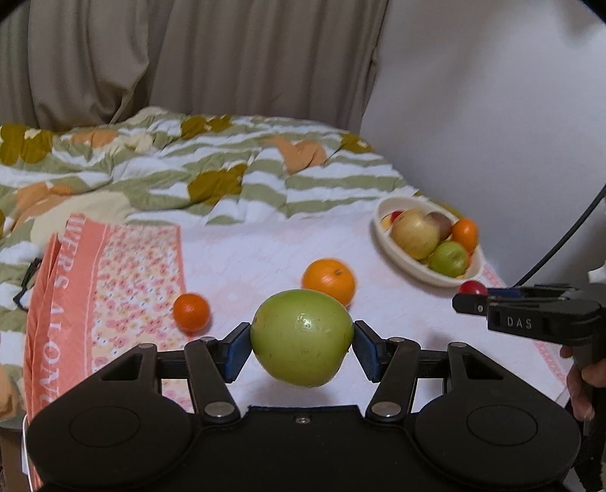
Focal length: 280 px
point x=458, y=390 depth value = 6.4 centimeters
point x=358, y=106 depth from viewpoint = 131.4 centimeters
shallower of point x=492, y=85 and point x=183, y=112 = Point x=492, y=85
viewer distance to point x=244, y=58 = 103.8 centimeters
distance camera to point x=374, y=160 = 103.7 centimeters
